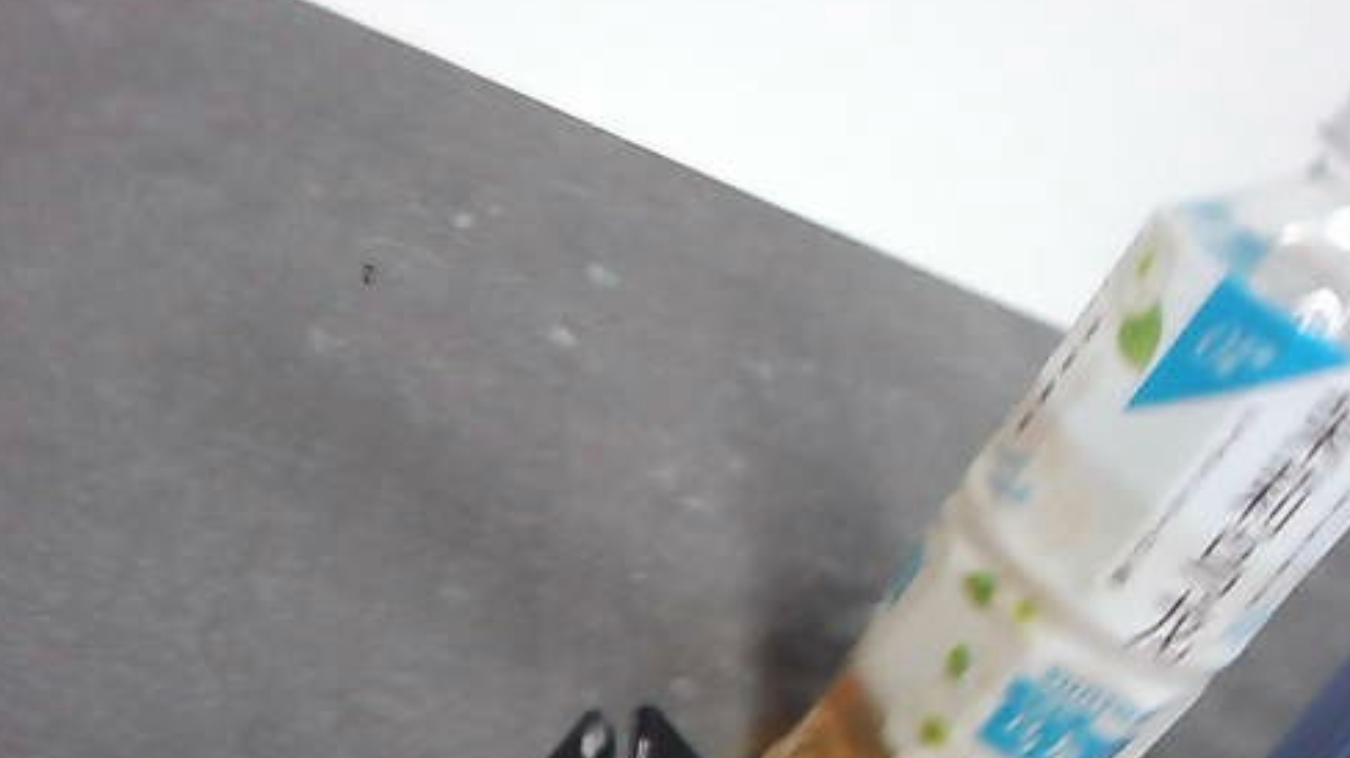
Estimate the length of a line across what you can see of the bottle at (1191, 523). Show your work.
True size ≈ 6.0 cm
Endpoints: (1035, 385), (1279, 601)
Size in pixels = sqrt((1279 - 1035)^2 + (601 - 385)^2) = 326 px
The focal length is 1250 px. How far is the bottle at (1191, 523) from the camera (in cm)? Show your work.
Depth = focal length * true size / size in pixels = 1250 * 6.0 / 326 = 23.0 cm
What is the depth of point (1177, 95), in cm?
67.2
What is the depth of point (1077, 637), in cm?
24.2
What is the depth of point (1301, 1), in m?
0.645
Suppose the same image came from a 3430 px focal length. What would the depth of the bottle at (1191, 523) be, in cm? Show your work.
Depth = focal length * true size / size in pixels = 3430 * 6.0 / 326 = 63.1 cm
